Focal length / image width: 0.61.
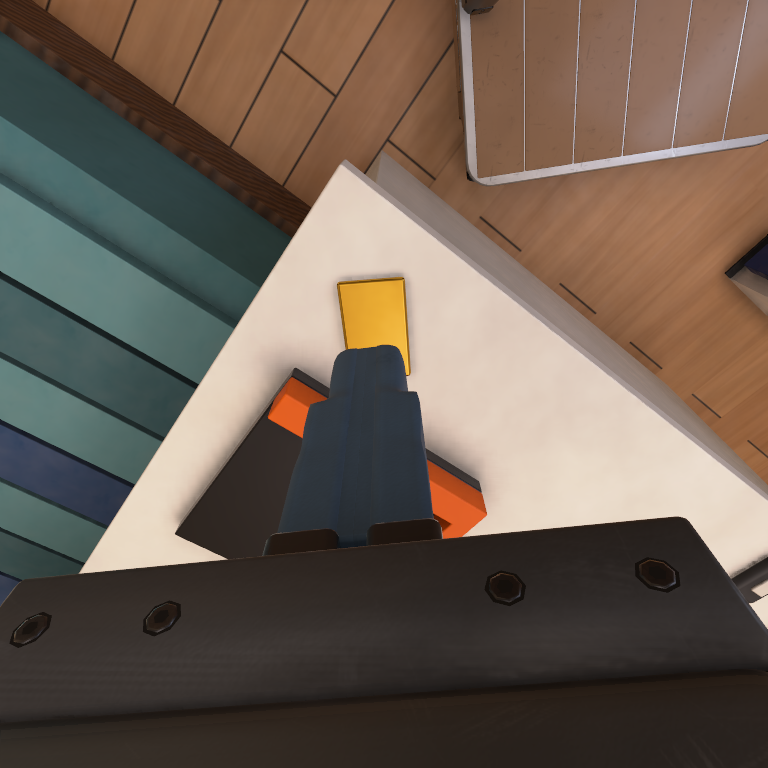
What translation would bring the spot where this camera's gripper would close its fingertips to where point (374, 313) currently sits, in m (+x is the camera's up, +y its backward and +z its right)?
(0.058, -0.242, -0.005)

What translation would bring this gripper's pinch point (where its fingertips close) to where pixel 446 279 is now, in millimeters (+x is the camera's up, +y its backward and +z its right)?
(84, -234, 53)

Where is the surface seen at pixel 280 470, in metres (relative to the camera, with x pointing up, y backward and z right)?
(-0.083, -0.464, -0.100)

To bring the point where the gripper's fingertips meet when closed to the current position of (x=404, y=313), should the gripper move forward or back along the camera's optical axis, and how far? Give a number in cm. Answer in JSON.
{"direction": "forward", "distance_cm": 24.2}

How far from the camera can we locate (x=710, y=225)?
109.7 centimetres

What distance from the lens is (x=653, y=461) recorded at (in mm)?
477

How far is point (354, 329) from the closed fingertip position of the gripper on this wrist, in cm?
25.5

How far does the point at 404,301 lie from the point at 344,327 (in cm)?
5.5

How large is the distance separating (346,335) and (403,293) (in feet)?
0.20

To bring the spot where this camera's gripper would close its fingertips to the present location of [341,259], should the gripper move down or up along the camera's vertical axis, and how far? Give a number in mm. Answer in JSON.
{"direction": "up", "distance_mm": 99}

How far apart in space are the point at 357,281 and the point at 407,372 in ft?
0.30

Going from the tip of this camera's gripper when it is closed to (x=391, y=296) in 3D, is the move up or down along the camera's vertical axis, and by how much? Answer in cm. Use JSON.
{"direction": "up", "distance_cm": 7.1}

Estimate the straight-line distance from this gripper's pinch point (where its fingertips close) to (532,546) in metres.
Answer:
0.10

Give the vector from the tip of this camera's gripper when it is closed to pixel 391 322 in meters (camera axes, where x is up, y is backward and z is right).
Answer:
(0.051, -0.246, 0.009)

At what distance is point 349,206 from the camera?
0.36 metres

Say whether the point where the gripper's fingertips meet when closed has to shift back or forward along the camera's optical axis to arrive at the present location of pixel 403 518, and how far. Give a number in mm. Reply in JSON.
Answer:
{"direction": "back", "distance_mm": 71}

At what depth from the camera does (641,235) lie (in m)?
1.11

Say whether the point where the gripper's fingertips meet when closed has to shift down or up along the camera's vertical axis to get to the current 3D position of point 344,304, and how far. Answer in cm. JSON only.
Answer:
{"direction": "up", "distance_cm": 6.5}

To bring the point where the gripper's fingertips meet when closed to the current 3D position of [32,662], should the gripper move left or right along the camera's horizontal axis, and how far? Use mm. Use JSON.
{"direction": "left", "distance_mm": 39}

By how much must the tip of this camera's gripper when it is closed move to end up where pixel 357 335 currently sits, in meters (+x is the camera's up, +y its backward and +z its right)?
(0.041, -0.252, -0.019)
